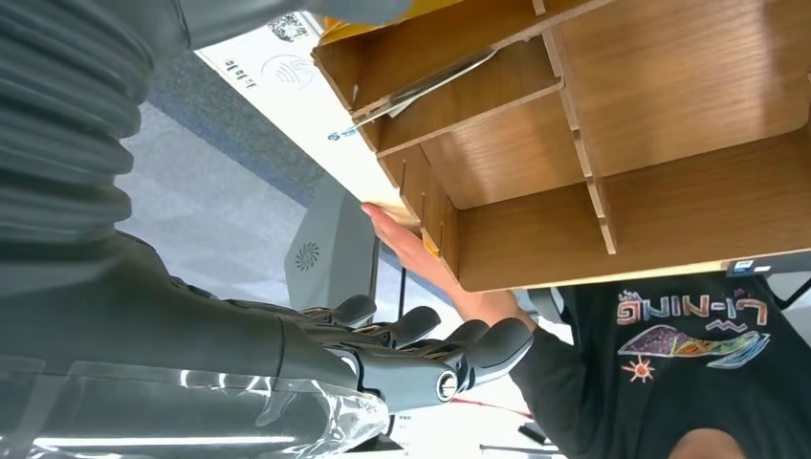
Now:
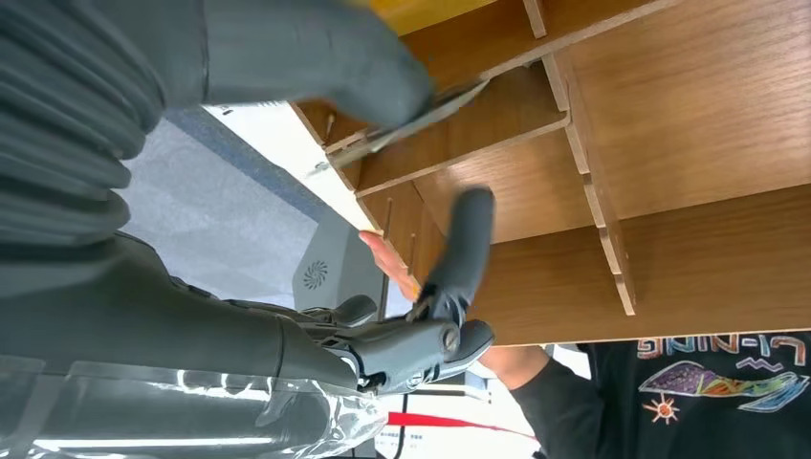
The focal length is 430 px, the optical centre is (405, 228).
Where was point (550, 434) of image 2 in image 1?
[536, 396]
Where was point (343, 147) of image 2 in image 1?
[367, 113]
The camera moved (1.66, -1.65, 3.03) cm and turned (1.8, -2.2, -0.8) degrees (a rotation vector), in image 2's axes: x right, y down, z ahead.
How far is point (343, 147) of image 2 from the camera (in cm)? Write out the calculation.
In image 1: (367, 113)
Lens distortion: small
Without the rotation = (367, 113) rotated by (-1.8, 2.2, 0.8) degrees = (385, 127)
Parallax in x = 385 - 343 = 42 px
Pixels from centre = 385 - 405 = -20 px
Depth = (focal length * move right - pixels from centre * move ahead) / parallax = (430 * 1.66 - (-20) * 3.03) / 42 = (713.8 - (-60.6)) / 42 = 774.4 / 42 = 18.4 cm
